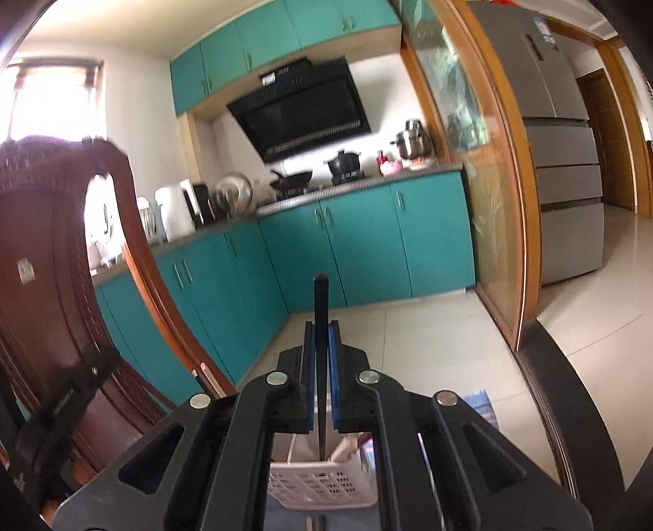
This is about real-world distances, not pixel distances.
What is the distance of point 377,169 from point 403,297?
0.93 meters

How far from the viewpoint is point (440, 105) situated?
121.8 centimetres

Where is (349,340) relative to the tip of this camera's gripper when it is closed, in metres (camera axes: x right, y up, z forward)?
(0.141, -0.375, 1.219)

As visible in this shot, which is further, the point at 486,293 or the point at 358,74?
the point at 358,74

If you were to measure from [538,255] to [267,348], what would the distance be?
4.959 ft

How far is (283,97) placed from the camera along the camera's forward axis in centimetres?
144.5

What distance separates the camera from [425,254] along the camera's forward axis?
1389mm

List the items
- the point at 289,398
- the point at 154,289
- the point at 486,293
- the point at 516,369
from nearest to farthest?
the point at 289,398 → the point at 154,289 → the point at 516,369 → the point at 486,293

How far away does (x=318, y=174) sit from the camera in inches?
68.62

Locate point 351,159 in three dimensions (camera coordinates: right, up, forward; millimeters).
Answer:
(180, 687, 1528)

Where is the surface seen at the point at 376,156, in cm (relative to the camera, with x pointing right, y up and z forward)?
(39.0, 79.5, 168.7)

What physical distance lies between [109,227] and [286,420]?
1137 mm

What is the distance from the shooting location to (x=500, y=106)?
0.55 m

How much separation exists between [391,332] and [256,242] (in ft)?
3.12

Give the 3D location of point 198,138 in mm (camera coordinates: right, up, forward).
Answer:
(-1022, 1038, 1682)

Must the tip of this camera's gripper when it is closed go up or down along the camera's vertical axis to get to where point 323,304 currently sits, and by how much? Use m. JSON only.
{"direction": "up", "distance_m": 0.020}

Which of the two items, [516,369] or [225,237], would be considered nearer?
[516,369]

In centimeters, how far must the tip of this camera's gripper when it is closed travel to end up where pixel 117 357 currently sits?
19.4

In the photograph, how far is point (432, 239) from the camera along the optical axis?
1.35 meters

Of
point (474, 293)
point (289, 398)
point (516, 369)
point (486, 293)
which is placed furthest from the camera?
point (474, 293)

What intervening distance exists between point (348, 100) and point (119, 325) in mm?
1778

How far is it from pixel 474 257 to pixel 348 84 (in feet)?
4.53

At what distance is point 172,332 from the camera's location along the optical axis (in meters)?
0.30

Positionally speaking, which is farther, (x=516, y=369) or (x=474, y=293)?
(x=474, y=293)

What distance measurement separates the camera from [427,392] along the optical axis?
835 millimetres

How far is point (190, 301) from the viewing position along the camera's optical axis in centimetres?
94.1

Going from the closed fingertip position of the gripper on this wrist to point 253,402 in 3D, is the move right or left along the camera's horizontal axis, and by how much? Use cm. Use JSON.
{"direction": "left", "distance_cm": 2.2}
